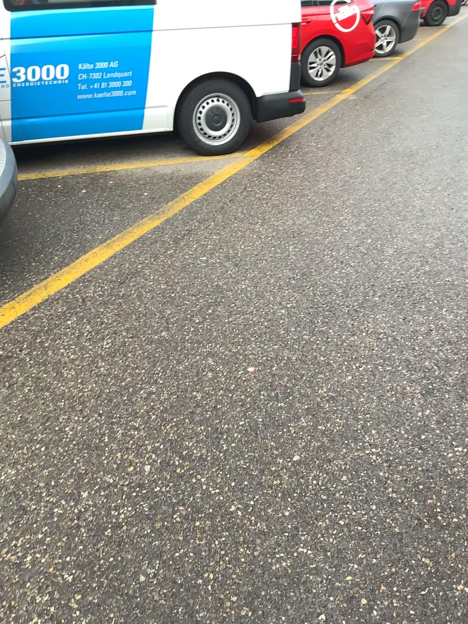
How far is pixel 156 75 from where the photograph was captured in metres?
4.26

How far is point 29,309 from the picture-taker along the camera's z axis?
8.72ft

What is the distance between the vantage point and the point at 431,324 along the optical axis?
2.51 m

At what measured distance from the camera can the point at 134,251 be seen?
3236mm

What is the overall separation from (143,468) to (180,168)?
3230 millimetres

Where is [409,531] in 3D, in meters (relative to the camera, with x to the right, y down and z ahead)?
(0.54, 0.70, 1.60)

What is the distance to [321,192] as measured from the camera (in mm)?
3990

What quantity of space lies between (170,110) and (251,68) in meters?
0.81

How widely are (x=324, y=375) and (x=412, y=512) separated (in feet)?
2.29

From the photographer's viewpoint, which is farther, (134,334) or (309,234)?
(309,234)

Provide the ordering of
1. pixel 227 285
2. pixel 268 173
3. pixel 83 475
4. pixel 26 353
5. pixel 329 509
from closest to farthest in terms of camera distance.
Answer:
pixel 329 509, pixel 83 475, pixel 26 353, pixel 227 285, pixel 268 173

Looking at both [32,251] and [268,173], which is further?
[268,173]

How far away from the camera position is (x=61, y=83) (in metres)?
4.08

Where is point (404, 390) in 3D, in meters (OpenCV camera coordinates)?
(0.70, 0.35, 2.13)

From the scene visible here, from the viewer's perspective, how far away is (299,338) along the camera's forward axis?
2.44m

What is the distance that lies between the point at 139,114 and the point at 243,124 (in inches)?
38.2

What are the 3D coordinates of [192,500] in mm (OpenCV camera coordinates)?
(-133, 639, 1702)

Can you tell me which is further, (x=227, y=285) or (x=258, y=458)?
(x=227, y=285)

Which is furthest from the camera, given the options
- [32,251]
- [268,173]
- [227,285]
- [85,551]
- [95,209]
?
[268,173]

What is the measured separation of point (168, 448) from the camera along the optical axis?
1.89m

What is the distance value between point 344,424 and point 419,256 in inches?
60.1

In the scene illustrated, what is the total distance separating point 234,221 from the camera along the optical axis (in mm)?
3586

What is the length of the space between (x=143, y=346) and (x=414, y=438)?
48.4 inches
